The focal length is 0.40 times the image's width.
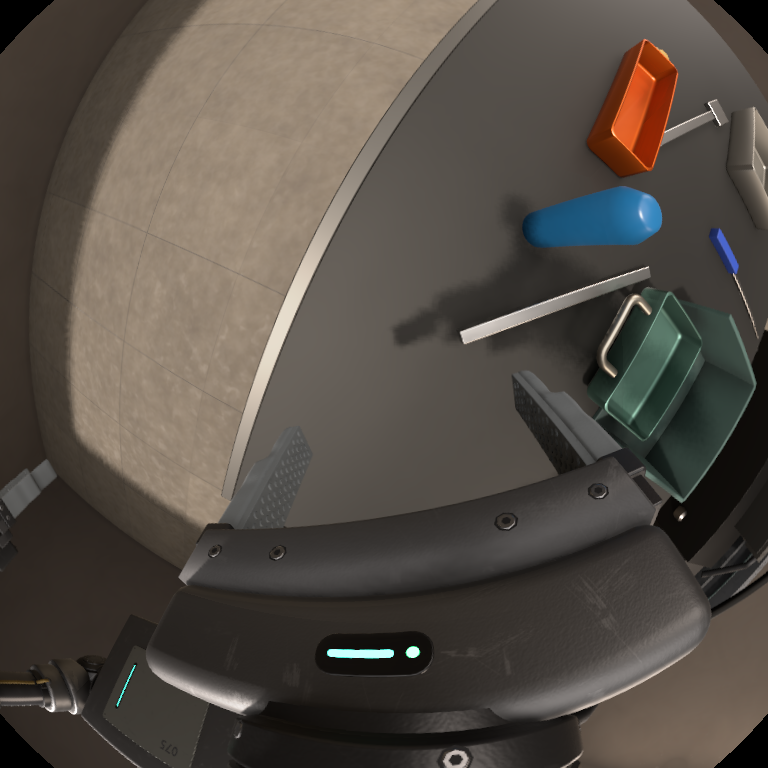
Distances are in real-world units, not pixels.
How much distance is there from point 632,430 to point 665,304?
0.461 ft

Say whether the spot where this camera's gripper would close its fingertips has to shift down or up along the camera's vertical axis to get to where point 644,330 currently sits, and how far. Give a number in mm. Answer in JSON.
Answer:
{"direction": "up", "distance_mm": 68}

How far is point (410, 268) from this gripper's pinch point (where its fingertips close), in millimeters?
161

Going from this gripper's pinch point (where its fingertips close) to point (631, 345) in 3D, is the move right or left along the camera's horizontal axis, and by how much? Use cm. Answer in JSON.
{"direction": "right", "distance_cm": 22.6}

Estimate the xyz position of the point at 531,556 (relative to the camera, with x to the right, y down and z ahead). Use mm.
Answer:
(26, 30, 43)

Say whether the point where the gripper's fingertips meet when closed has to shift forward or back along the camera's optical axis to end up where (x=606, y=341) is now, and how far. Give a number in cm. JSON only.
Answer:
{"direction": "forward", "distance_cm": 6.6}

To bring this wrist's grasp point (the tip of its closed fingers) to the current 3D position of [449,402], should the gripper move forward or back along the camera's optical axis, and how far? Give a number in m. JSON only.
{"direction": "forward", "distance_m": 0.154}

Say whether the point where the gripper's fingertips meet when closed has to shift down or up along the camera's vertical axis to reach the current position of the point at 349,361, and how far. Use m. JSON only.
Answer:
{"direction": "up", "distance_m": 0.039}

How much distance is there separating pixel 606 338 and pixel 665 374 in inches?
5.52

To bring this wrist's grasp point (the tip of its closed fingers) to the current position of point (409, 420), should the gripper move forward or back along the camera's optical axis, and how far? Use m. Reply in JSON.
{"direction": "forward", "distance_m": 0.163}

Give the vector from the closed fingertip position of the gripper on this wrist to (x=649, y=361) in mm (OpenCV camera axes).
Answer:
(290, -43, 102)

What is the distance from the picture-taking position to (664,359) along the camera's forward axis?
0.251m

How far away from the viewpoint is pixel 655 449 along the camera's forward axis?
30.8 cm

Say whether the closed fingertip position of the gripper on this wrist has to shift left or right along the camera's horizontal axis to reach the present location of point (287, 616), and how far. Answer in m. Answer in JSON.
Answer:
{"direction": "left", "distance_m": 0.029}

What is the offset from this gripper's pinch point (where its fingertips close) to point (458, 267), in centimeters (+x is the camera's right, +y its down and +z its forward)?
(5.6, -12.2, 10.5)

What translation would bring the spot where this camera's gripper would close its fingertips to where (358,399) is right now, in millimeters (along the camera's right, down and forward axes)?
(-37, -1, 156)

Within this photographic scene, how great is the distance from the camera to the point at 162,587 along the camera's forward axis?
5.256ft

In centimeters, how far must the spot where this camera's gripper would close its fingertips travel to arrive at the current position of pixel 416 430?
17.2

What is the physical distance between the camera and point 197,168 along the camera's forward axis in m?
0.843

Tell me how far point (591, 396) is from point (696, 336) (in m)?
0.159
